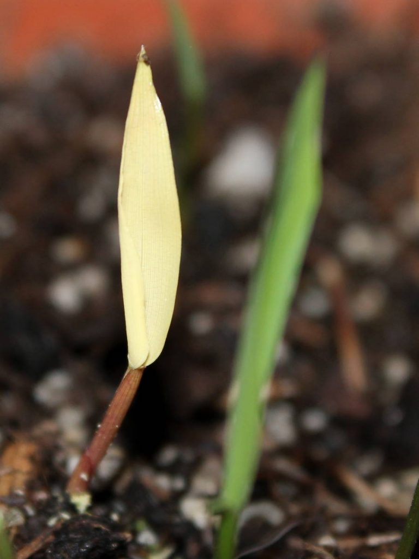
What does the bamboo seedling at <141, 257> measure across (centimeters)?
0.3 centimeters
How much does the green leaf blade at <274, 285> measure along its longest side (centimeters)?
3.5 centimeters
Need depth of the green leaf blade at <274, 285> from the camera. (in centimeters)
7.2 centimeters
